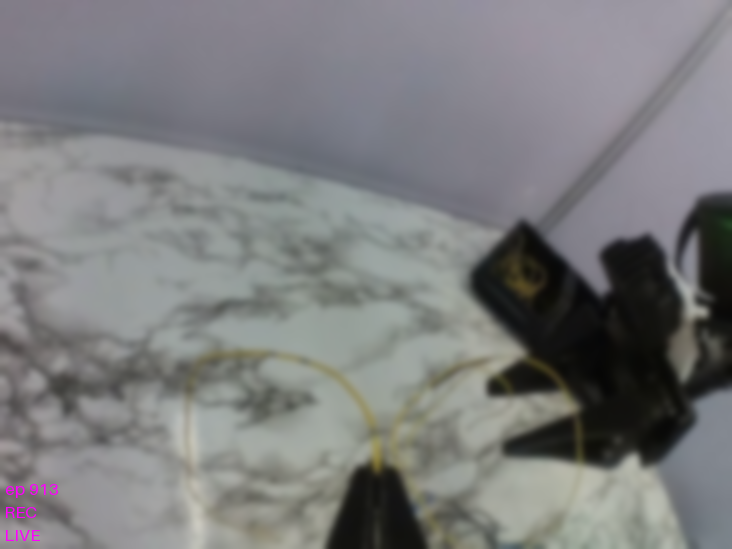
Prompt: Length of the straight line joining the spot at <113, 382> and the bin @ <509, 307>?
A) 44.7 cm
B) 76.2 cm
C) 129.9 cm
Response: A

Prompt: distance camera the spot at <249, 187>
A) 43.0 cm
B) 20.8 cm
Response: A

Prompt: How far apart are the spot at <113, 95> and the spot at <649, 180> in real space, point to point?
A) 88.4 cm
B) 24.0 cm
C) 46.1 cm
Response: A

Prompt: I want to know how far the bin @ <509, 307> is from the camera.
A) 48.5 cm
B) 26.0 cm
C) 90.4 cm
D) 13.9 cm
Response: A

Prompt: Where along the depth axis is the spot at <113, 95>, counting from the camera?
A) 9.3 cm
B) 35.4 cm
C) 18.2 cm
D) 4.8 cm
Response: B

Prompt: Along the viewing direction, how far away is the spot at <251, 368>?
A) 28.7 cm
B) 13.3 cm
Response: A

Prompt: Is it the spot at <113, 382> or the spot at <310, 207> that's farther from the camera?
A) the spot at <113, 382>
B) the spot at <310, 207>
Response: B

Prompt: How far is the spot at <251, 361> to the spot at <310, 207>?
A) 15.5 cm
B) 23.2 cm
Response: B

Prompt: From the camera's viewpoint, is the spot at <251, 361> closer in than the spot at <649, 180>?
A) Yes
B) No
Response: A

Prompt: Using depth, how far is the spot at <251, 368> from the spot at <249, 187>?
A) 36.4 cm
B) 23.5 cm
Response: B

